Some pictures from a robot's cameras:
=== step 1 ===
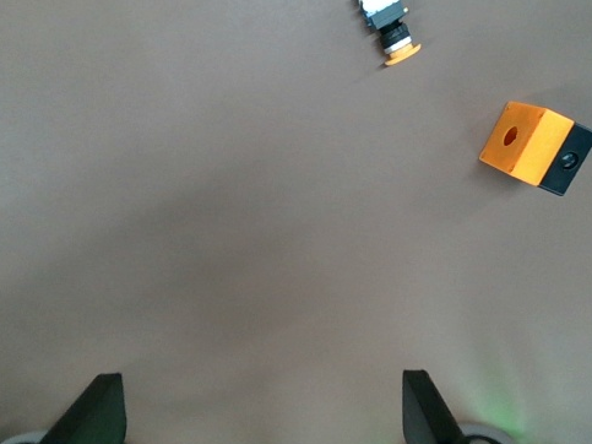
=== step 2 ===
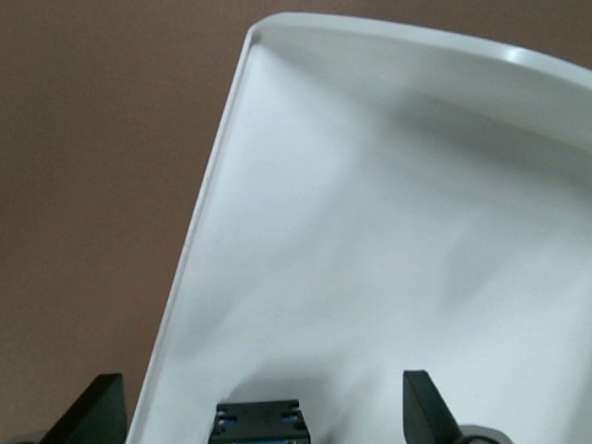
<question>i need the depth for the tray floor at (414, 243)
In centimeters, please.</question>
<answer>The camera is 19.0 centimeters from the tray floor at (414, 243).</answer>
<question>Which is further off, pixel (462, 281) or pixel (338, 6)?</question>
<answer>Pixel (338, 6), it's more distant.</answer>
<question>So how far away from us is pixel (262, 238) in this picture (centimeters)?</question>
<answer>Roughly 18.3 centimeters from the viewpoint.</answer>
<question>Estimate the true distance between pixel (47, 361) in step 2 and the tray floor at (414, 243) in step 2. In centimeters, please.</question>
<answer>Close to 26.8 centimeters.</answer>
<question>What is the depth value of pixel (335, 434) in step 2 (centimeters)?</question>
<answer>Close to 19.5 centimeters.</answer>
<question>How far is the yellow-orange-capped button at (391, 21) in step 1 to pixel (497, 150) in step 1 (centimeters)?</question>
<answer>I get 18.0 centimeters.</answer>
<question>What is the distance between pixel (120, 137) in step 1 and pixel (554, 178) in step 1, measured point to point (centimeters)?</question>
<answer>I get 45.0 centimeters.</answer>
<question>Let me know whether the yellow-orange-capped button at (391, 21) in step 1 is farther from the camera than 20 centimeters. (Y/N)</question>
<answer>Y</answer>
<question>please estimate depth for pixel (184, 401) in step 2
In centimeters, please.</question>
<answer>Around 18.7 centimeters.</answer>
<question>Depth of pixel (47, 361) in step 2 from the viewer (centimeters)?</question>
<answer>I'd estimate 32.3 centimeters.</answer>
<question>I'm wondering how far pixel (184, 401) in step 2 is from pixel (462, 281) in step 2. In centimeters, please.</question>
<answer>I get 12.1 centimeters.</answer>
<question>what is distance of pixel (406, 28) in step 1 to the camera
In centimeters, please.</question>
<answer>Somewhere near 45.8 centimeters.</answer>
